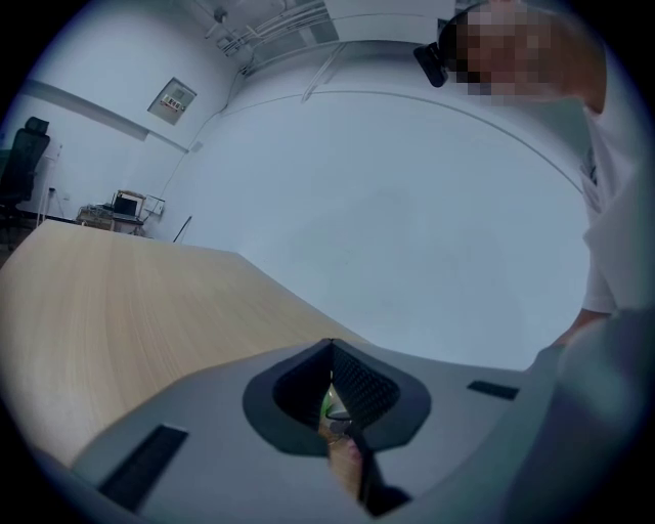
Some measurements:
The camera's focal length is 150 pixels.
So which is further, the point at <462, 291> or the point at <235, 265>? The point at <235, 265>.
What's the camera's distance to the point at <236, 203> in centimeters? About 101.4 cm.
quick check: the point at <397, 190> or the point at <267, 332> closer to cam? The point at <267, 332>.
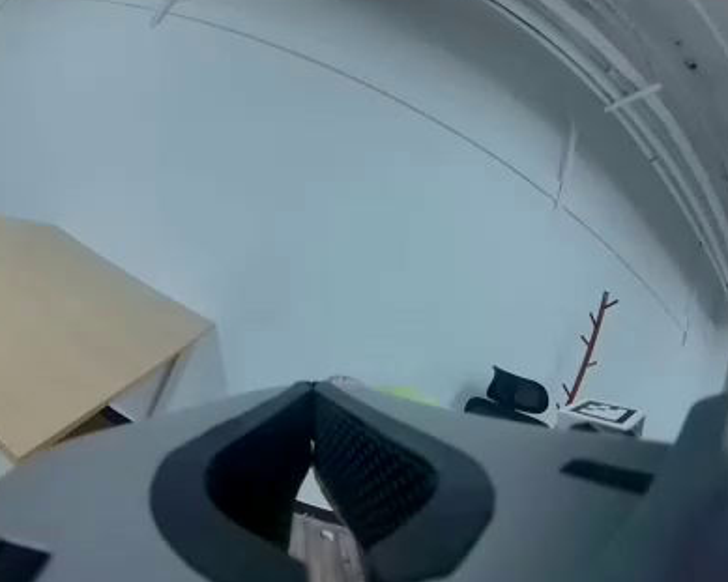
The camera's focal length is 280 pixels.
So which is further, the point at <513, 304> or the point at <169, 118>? The point at <513, 304>.
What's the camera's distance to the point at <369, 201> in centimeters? About 129.5 cm.
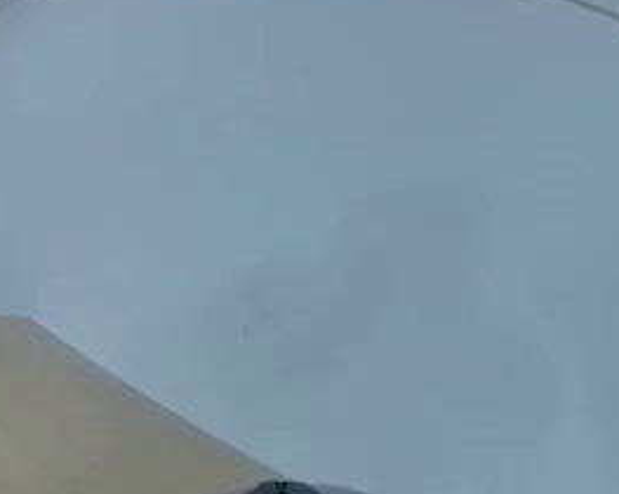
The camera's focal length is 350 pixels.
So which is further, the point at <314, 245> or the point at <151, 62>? The point at <151, 62>.
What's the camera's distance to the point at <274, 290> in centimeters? About 76.3 cm.
